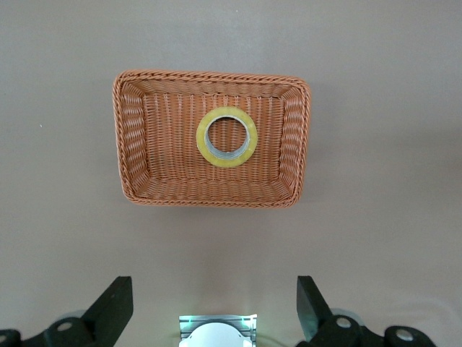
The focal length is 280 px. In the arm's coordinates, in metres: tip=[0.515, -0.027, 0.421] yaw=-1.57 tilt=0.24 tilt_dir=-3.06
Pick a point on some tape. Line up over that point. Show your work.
Tape: at (227, 137)
Where the gripper would land: (223, 140)
Error right in the image ≈ 0.006 m
Error up in the image ≈ 0.005 m
Image right, in the arm's axes = (cos(yaw), sin(yaw)) = (cos(-1.57), sin(-1.57)) = (0.001, -1.000)
Image up, in the arm's axes = (-sin(yaw), cos(yaw)) = (1.000, 0.001)
Move = error right · image right + error up · image up = 0.006 · (0.001, -1.000) + 0.005 · (1.000, 0.001) = (0.005, -0.006) m
Target = tip + move = (0.515, -0.027) + (0.005, -0.006) = (0.520, -0.033) m
Length of the move = √(0.005² + (-0.006)²) = 0.008 m
Already lined up (within 0.02 m)? 0.008 < 0.02, so yes
